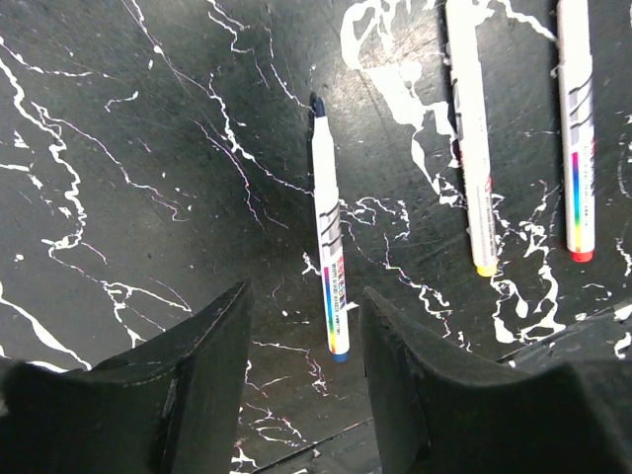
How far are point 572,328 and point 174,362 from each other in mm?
244

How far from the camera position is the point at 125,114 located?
0.447 feet

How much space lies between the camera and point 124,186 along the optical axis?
15.0 cm

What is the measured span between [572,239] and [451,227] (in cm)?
6.1

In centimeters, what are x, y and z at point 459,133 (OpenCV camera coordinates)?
(5.8, -4.1, 15.0)

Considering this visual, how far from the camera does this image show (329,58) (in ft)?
0.443

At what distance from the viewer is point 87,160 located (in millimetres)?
143

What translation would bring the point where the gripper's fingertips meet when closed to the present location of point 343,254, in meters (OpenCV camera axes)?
(0.018, -0.012, 0.031)

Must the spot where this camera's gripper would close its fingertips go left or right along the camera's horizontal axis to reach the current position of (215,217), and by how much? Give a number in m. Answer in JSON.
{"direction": "left", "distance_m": 0.037}

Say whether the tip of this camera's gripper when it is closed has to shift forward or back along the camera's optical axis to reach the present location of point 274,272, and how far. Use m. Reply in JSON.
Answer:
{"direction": "forward", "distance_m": 0.032}

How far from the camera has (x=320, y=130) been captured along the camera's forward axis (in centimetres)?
14.3

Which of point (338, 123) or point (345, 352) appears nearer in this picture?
point (338, 123)

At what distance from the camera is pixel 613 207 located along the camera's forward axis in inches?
7.32

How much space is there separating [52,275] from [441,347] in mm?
164

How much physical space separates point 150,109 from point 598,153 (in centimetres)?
18.7

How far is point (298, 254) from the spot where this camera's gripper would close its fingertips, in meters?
0.031

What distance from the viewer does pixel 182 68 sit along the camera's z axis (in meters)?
0.131

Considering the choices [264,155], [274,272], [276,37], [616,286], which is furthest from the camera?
[616,286]

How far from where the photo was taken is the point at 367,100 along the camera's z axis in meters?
0.144

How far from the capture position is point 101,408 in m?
0.049

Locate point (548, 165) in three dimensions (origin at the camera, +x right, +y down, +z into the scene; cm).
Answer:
(10.5, -3.3, 16.9)

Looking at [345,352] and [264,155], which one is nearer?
[264,155]

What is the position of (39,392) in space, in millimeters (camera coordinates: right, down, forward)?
(-27, 15, 39)

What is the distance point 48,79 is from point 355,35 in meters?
0.104

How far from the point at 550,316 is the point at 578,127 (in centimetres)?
11.9

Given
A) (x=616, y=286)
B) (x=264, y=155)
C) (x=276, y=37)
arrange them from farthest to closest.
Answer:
(x=616, y=286), (x=264, y=155), (x=276, y=37)

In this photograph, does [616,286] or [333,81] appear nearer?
[333,81]
